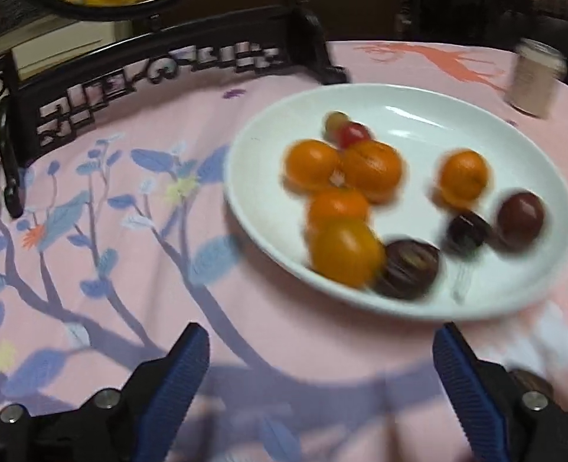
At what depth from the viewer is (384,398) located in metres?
0.159

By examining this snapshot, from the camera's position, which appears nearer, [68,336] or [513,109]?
[68,336]

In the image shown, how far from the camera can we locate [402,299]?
0.580 feet

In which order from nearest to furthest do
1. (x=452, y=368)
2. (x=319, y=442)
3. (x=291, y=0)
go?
(x=452, y=368)
(x=319, y=442)
(x=291, y=0)

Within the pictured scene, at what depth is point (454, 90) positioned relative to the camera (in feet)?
1.310

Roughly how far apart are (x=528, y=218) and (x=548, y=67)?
0.904ft

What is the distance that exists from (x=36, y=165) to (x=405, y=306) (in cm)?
37.6

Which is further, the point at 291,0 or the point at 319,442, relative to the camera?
the point at 291,0

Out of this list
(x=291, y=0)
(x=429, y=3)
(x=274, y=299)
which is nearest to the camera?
(x=274, y=299)

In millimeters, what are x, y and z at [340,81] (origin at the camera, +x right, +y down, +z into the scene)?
(63, -171, 388)

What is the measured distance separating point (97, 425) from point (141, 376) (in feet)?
0.072

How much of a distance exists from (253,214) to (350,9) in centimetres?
100.5

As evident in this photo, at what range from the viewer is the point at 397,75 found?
429mm

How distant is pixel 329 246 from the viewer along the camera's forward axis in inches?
6.60

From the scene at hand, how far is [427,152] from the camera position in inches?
11.44

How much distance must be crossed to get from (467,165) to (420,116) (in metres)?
0.119

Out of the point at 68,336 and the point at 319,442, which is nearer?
the point at 319,442

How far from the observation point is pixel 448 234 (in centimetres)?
20.2

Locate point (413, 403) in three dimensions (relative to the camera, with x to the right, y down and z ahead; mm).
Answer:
(61, 85, 155)

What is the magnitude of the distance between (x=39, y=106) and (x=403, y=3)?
3.466 ft

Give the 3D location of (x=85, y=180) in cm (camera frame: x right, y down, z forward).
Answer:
(-18.0, -4.5, 29.1)

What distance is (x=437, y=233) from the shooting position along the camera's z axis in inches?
8.88

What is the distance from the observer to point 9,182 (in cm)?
26.9
